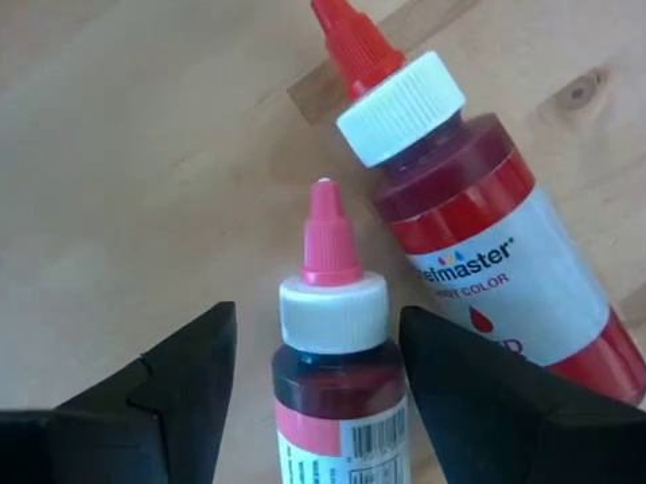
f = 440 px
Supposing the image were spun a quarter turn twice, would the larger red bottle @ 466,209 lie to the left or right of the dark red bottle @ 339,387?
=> left
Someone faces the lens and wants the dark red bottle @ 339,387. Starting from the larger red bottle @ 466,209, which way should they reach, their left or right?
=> right
